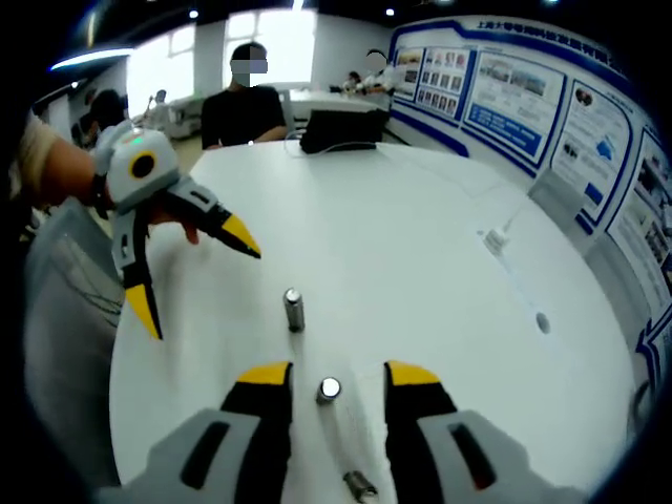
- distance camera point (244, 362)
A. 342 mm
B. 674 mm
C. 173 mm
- C
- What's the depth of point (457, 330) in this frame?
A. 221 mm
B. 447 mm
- A
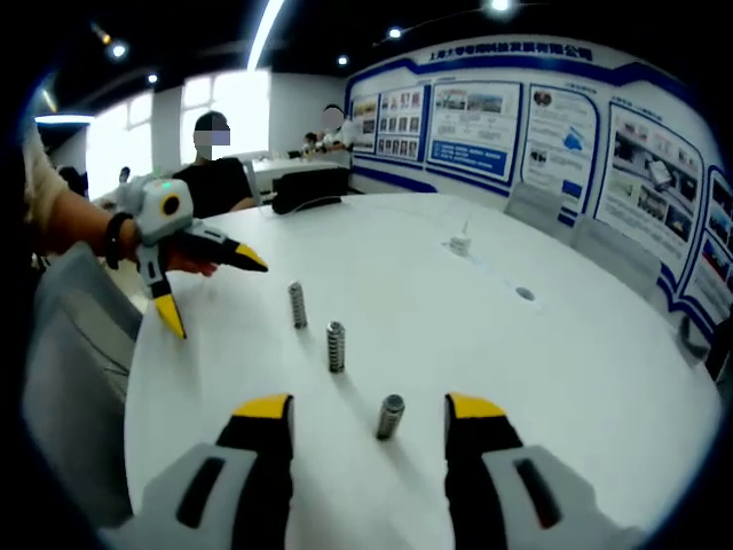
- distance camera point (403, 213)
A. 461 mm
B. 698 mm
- B
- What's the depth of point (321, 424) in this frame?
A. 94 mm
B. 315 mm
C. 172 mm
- C
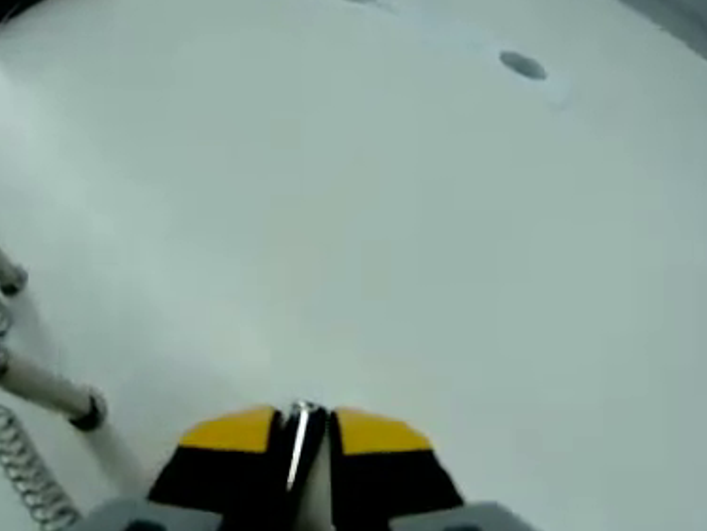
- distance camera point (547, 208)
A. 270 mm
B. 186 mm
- B
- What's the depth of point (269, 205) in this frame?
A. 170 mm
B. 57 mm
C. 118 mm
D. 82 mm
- A
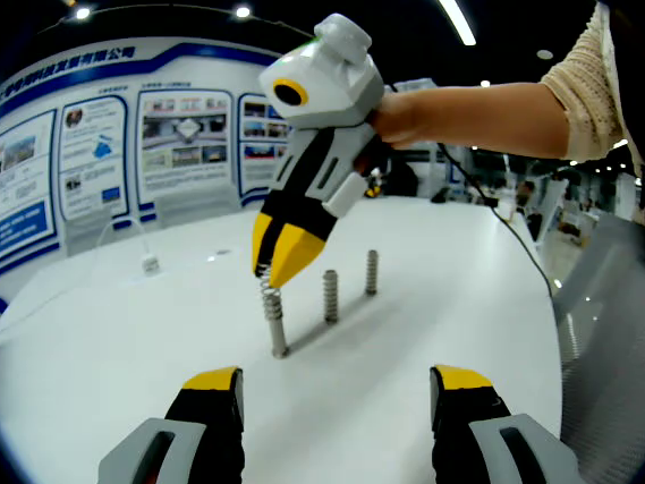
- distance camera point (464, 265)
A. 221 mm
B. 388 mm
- B
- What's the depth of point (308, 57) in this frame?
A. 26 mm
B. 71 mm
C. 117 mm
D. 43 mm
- C
